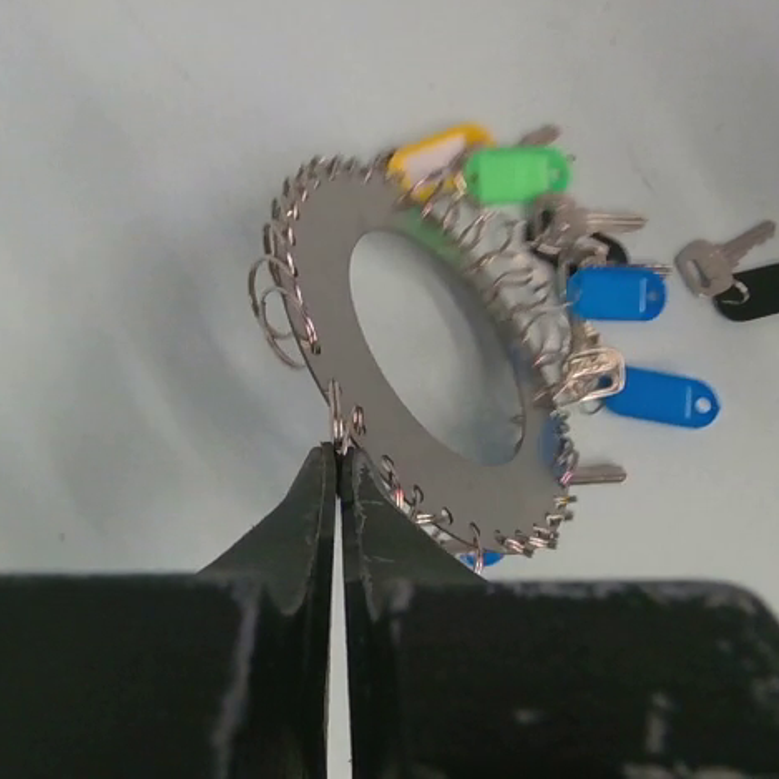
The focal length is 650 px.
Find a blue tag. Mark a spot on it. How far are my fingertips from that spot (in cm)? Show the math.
Where the fingertips would meet: at (338, 462), depth ≈ 14.9 cm
Blue tag: at (603, 293), depth ≈ 26.9 cm
Ahead = object depth − fingertip depth = 26.9 − 14.9 = 12.0 cm
Right of the fingertips ≈ 10.9 cm
Down from the fingertips ≈ -5.6 cm
Distance = √(ahead² + right² + down²) = √(12.0² + 10.9² + (-5.6)²) = 17.2 cm
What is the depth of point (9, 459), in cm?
23.4
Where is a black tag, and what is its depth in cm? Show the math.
Position in the image: (769, 289)
Edges: (757, 267), (768, 314)
Size in pixels = √((768 − 757)² + (314 − 267)²) = 48 px
True size ≈ 2.2 cm
Depth = focal length × true size / size in pixels = 650 × 2.2 / 48 = 29.8 cm
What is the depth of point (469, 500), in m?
0.186
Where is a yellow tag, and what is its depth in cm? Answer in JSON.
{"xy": [419, 160], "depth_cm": 26.2}
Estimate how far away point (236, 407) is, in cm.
24.9
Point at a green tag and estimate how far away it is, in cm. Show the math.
Position in the image: (515, 173)
Edges: (516, 146), (516, 201)
Size in pixels = 201 − 146 = 55 px
True size ≈ 2.2 cm
Depth = focal length × true size / size in pixels = 650 × 2.2 / 55 = 26.0 cm
